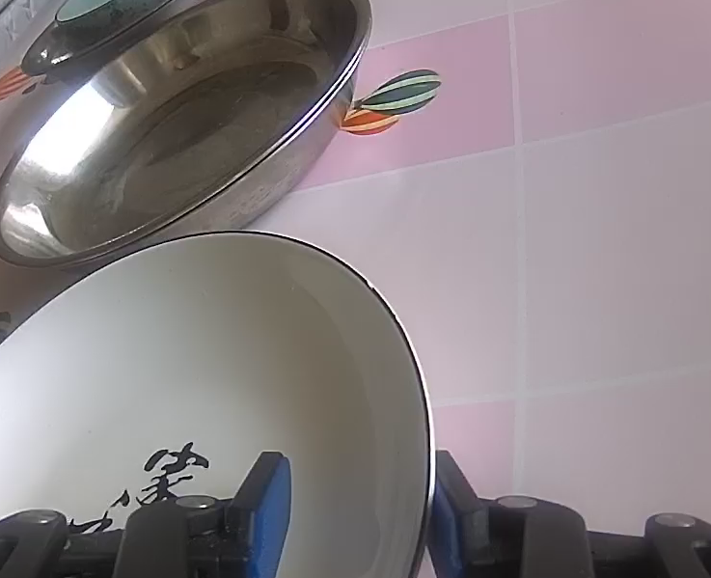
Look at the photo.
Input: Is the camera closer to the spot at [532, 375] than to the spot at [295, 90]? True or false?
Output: True.
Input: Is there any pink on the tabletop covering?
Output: Yes, the covering has pink squares on it.
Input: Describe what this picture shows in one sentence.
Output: A gripper with blue-lined jaws is at the rim of a white bowl with a dark edge and black brush-style writing, next to a shiny metal dish on a pink and pale checked surface.
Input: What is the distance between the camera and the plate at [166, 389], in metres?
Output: Depth: 0.196 m.
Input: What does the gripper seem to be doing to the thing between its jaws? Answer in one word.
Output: Grasping
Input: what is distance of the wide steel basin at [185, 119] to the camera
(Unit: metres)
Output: 0.351 m, roughly.
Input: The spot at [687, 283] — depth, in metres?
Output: Roughly 0.180 m.
